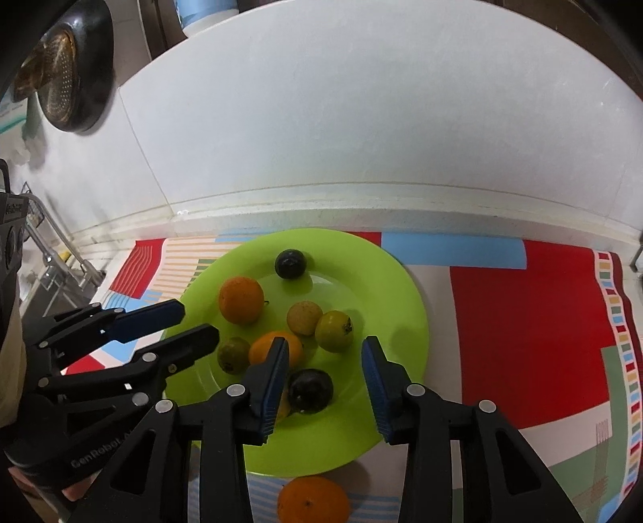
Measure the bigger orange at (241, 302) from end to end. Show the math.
Physical size ≈ 3.9 cm
Edges: (241, 276), (241, 324)
Size in pixels = 324 − 276 = 48 px
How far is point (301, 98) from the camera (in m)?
0.166
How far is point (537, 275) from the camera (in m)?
0.180
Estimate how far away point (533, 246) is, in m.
0.193
